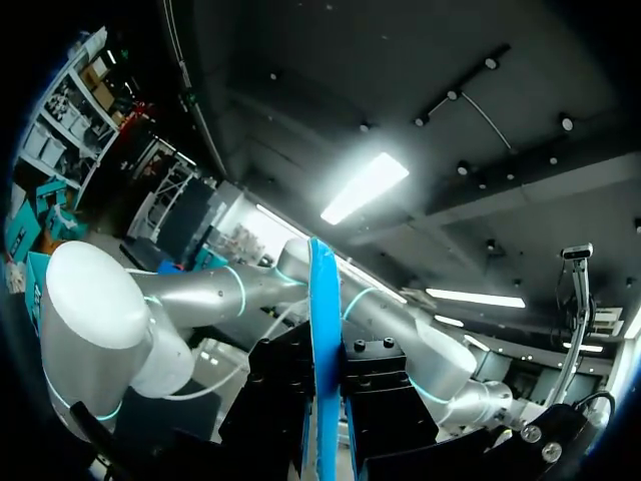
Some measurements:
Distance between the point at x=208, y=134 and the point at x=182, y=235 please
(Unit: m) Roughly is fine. 3.1
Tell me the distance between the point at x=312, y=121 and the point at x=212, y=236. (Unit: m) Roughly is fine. 2.0
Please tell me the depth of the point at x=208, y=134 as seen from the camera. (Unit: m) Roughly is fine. 3.5
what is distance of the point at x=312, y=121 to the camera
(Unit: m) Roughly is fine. 2.5
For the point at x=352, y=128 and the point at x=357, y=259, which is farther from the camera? point at x=357, y=259
